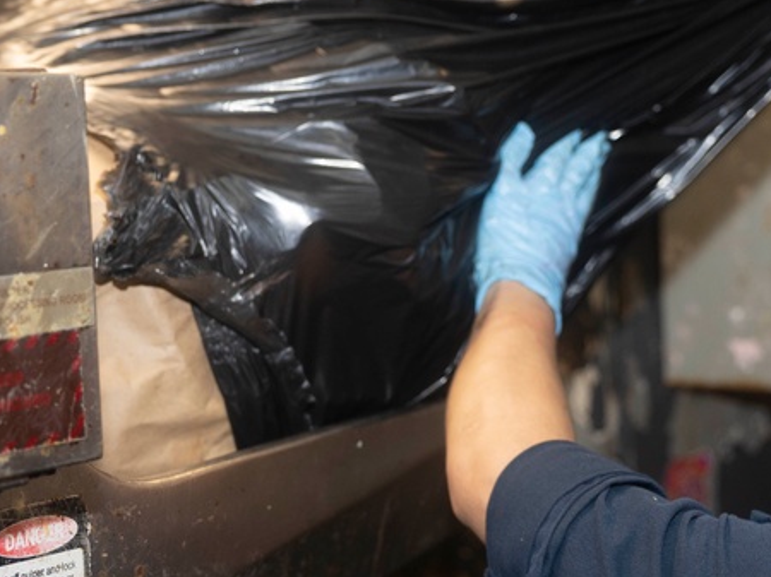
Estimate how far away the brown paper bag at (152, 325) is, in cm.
102.6
